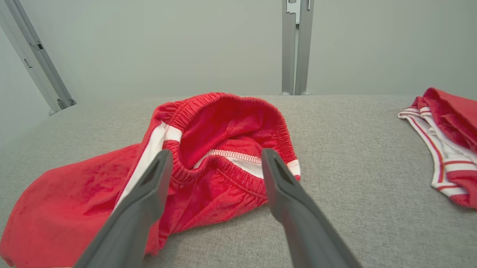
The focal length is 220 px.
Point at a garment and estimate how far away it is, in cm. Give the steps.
Pixel: (215, 128)
Edges: (0, 253), (284, 121)
Size in the image = √((284 − 0)² + (253 − 121)²) = 313 px
True size ≈ 32.7 cm
Distance from the camera = focal length × true size ÷ size in the image = 220 × 32.7 ÷ 313 = 23.0 cm
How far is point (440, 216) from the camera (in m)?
0.184
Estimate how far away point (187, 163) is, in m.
0.219
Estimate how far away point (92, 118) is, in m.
0.482
